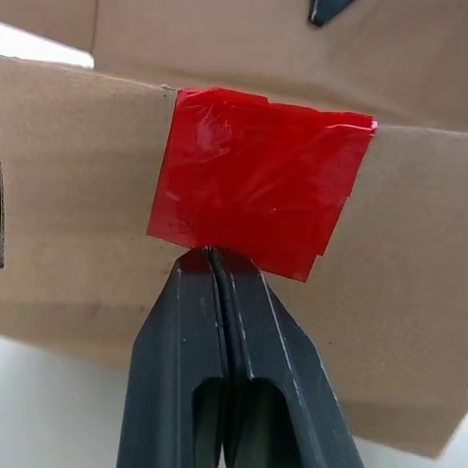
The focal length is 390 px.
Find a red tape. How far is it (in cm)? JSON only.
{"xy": [260, 181], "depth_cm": 8.8}
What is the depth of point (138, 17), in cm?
18.2
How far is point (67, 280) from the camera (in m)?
0.11
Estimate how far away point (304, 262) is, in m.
0.09
